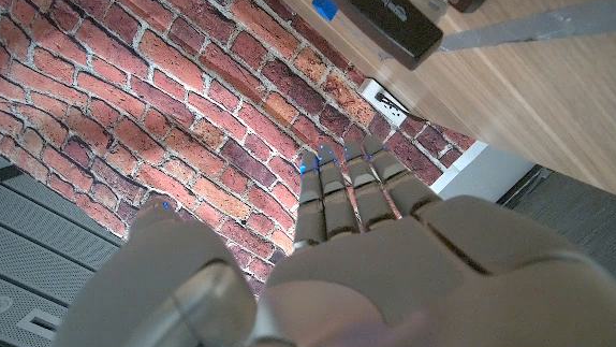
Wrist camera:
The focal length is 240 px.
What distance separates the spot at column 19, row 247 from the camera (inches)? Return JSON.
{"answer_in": 46.3}
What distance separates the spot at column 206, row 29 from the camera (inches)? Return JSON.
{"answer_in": 24.1}
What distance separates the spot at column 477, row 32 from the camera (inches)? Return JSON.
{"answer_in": 7.3}
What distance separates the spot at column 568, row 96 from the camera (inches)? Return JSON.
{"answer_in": 6.7}
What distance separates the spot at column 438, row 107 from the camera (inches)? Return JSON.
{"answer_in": 17.0}
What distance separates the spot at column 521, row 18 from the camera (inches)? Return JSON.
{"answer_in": 5.7}
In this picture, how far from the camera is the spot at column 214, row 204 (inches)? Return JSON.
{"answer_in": 29.9}
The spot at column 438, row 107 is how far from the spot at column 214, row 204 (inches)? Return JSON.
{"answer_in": 25.9}
